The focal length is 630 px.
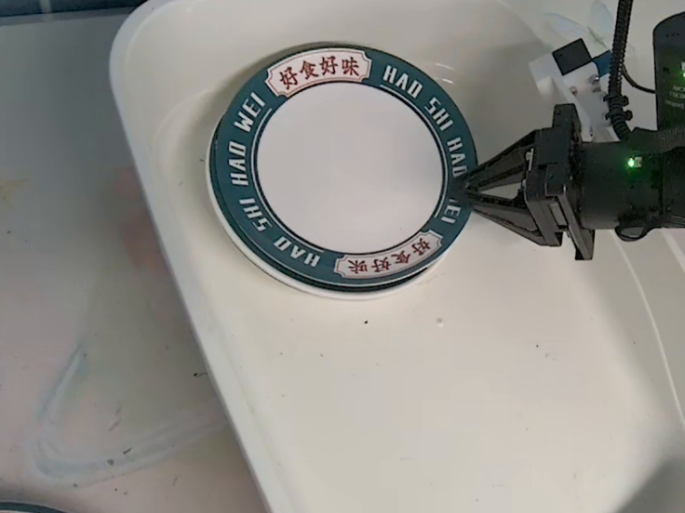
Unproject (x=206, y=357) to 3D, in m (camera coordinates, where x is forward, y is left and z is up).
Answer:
(0.334, 0.060, -0.046)

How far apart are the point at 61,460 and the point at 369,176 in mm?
249

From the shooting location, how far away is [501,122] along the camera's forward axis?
1.767 feet

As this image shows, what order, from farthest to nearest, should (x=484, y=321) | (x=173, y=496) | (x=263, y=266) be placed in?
(x=484, y=321) → (x=263, y=266) → (x=173, y=496)

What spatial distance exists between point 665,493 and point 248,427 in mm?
315

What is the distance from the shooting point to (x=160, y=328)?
1.418 feet

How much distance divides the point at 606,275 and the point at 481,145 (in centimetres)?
15.6

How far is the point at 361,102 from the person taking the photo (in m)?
0.506

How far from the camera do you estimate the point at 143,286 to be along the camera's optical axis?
443 millimetres

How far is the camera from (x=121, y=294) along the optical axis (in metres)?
0.438

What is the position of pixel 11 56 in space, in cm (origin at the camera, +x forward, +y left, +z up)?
(50.0, 20.7, 12.5)

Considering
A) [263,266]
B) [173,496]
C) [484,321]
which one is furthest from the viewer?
[484,321]

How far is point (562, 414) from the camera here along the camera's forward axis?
44.2cm

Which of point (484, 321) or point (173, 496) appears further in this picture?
point (484, 321)

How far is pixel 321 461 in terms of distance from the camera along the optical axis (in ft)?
1.315

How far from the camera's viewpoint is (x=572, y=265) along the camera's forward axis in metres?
0.498

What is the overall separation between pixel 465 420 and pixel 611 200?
174 millimetres

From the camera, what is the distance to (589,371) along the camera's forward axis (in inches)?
18.22

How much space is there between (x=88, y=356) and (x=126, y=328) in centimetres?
2.4

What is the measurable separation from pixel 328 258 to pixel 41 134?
0.644 ft

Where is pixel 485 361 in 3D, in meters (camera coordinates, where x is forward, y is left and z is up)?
(0.451, -0.107, -0.073)

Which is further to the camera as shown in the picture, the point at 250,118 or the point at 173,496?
the point at 250,118
